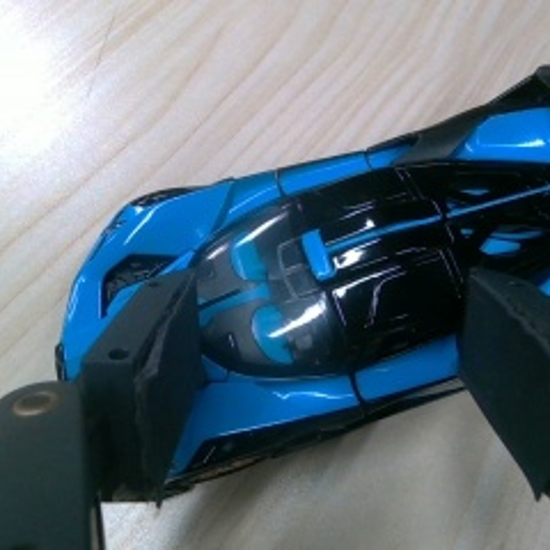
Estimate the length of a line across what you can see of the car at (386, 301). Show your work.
Real size ≈ 5.6 cm
Edge pixels: (334, 156), (423, 402)
Size in pixels = √((423 − 334)² + (402 − 156)²) = 262 px
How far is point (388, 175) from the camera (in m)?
0.103
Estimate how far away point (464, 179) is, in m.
0.117
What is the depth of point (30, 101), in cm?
17.0
